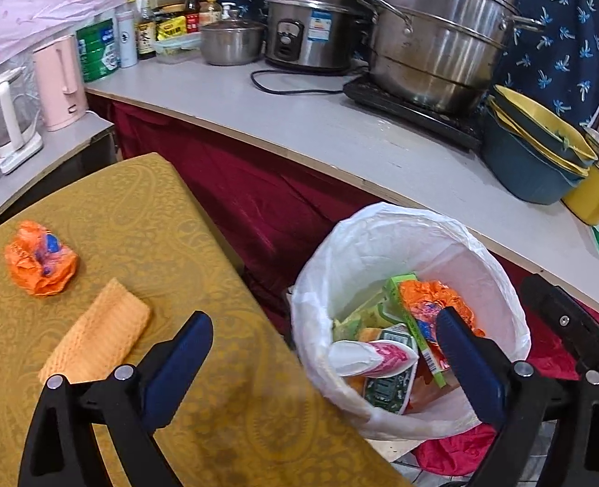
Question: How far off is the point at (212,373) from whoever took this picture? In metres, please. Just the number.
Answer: 0.212

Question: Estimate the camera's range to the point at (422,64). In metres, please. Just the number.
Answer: 0.382

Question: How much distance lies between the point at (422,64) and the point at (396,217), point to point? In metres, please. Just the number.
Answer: 0.294

